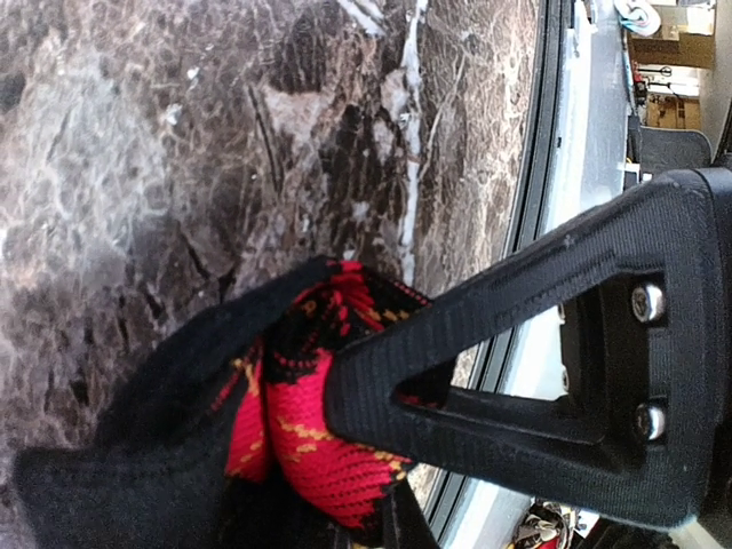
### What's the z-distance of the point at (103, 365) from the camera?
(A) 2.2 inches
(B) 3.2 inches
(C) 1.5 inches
(A) 2.2 inches

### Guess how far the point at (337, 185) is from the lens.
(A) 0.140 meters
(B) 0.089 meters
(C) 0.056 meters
(B) 0.089 meters

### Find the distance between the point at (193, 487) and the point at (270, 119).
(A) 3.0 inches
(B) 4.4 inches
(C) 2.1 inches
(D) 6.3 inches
(A) 3.0 inches

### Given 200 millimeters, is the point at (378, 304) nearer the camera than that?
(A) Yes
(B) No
(A) Yes

